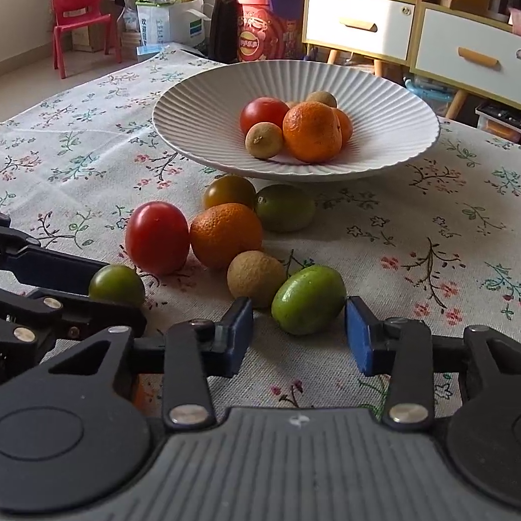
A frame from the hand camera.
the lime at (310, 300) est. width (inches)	1.3
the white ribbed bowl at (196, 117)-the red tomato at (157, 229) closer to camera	red tomato
